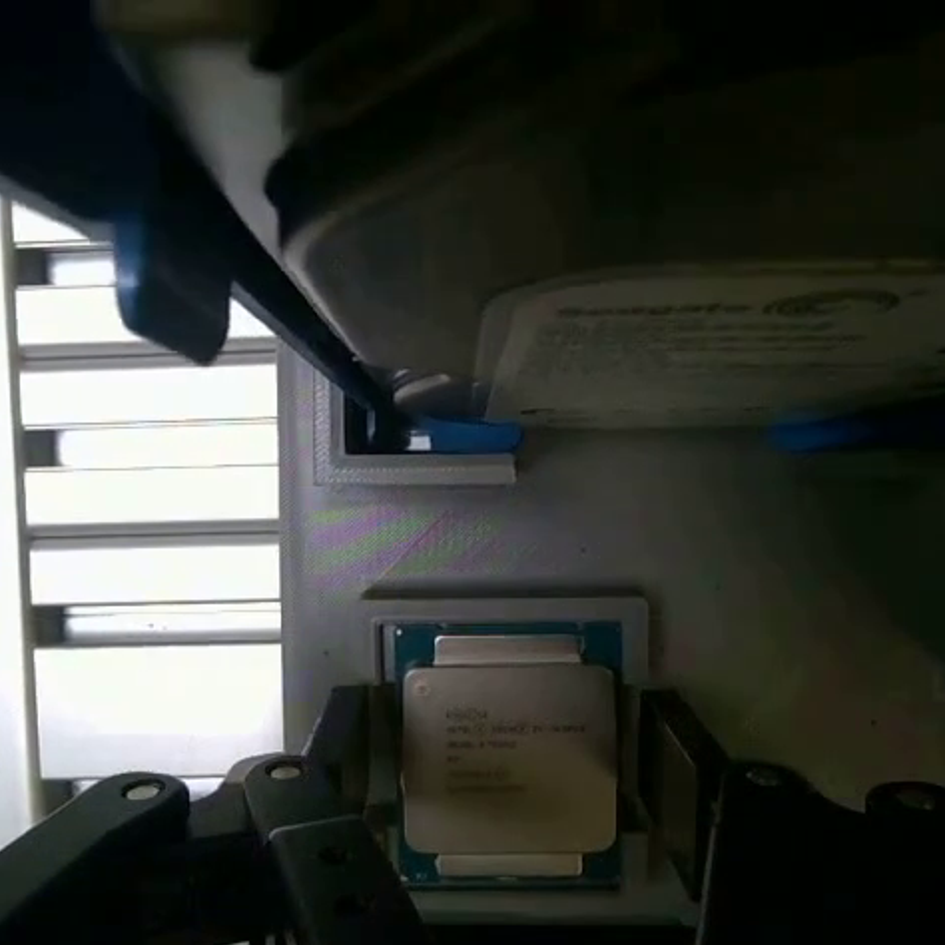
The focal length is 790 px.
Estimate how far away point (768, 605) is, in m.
0.16
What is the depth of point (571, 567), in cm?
16.4
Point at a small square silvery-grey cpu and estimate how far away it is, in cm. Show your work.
Pixel: (509, 746)
Edge pixels: (402, 762), (614, 757)
Size in pixels = √((614 - 402)² + (762 - 757)²) = 212 px
Physical size ≈ 4.1 cm
Depth = focal length · physical size / size in pixels = 790 · 4.1 / 212 = 15.3 cm
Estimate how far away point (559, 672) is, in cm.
15.2
